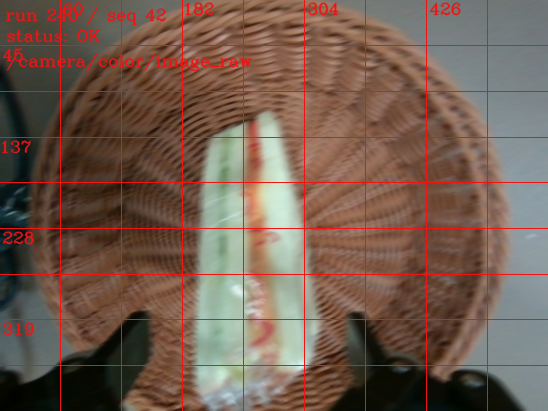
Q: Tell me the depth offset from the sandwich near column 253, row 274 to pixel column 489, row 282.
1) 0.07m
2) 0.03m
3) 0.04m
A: 3
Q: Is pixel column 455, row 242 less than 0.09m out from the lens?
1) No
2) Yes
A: 1
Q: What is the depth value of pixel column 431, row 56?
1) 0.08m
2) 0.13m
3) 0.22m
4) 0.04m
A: 3
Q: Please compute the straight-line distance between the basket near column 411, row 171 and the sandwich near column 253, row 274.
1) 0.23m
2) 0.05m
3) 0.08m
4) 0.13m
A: 4
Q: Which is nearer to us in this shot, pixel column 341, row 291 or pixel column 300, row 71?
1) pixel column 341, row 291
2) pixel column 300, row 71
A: 2
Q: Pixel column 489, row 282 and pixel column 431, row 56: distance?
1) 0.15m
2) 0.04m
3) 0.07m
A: 1
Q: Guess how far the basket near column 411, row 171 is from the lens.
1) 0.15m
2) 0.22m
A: 2
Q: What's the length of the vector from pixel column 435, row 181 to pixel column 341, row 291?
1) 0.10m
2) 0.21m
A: 1
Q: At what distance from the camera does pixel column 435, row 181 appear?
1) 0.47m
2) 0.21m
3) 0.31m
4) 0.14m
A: 2
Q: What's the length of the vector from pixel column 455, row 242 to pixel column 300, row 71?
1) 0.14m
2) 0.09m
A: 1
